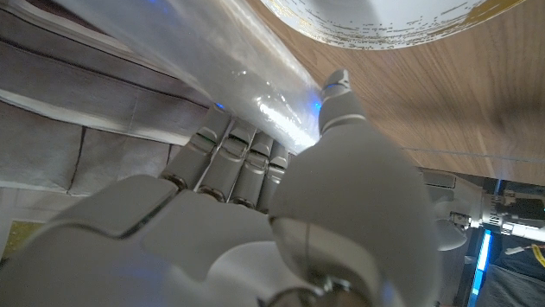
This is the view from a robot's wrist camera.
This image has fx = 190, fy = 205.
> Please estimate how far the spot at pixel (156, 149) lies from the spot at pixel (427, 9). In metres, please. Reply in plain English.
distance from the spot at pixel (156, 149) to the spot at pixel (427, 9) is roughly 0.574 m
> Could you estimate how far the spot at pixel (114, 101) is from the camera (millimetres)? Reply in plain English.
From where the picture was taken, the spot at pixel (114, 101) is about 483 mm away.
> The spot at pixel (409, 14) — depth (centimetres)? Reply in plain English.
From the lens, the spot at pixel (409, 14) is about 20.4 cm away.
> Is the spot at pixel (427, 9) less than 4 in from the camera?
No.
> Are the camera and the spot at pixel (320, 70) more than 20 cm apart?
Yes.
